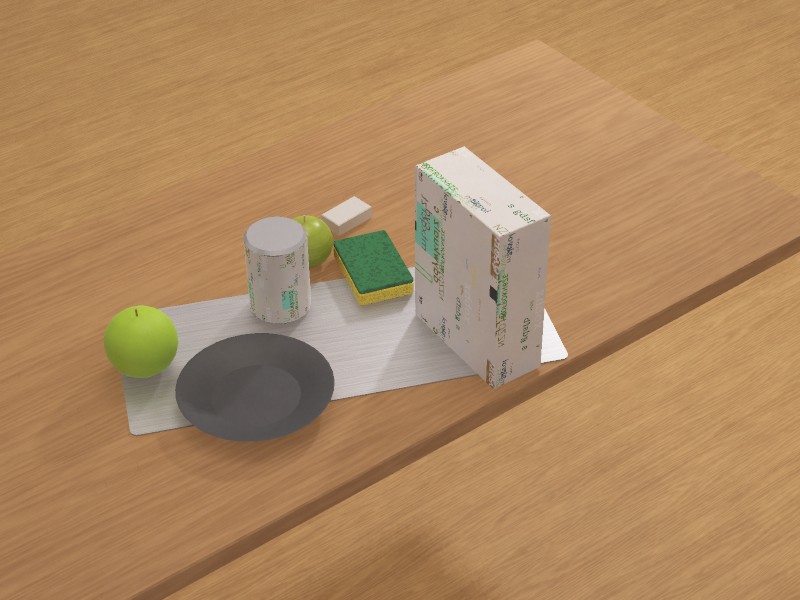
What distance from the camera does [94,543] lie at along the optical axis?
1.497m

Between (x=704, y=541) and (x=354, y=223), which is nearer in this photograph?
(x=354, y=223)

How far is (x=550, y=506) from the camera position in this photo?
8.042ft

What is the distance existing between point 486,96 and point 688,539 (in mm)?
805

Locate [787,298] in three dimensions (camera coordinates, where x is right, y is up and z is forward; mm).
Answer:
(753, 3, 2862)

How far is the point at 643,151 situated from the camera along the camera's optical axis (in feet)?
6.671

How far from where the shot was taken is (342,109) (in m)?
3.399

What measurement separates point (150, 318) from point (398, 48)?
2.080 metres

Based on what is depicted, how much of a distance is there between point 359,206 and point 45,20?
209.4 centimetres

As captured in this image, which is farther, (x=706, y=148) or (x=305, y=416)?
(x=706, y=148)

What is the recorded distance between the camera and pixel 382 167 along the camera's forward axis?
2009 mm

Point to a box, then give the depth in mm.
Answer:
(480, 265), 1584 mm

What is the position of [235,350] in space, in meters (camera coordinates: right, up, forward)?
(-0.190, -0.058, 1.699)

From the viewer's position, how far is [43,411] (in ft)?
5.401

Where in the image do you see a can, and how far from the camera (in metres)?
(277, 269), 1.697 metres

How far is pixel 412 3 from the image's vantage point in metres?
3.785

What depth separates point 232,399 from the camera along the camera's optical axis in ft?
5.412

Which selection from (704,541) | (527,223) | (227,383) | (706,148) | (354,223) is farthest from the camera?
(704,541)

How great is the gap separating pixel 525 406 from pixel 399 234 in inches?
32.44
